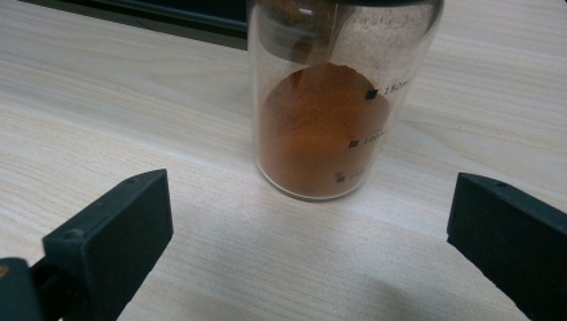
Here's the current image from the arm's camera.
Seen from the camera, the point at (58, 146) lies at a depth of 19.1 cm.
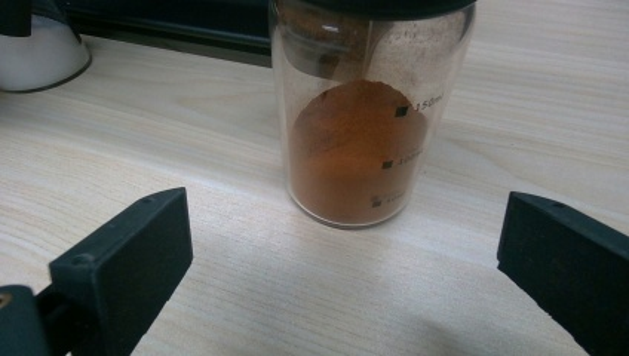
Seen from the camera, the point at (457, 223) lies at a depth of 17.9 cm.
